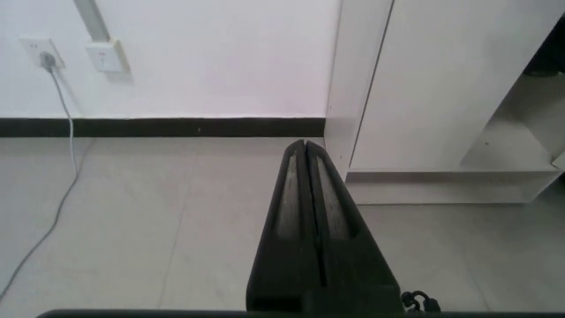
Depth estimate for pixel (25, 170), please. Round it.
Answer: 0.71m.
In this picture, how far from the camera is pixel (443, 177)? Round it.
Answer: That's 0.67m.
What's the z-distance of pixel (154, 97) from the camera? Round it.
Answer: Its depth is about 0.71m.
Which is closest to the camera between pixel (255, 28) and pixel (213, 110)?
Answer: The nearer one is pixel (255, 28).
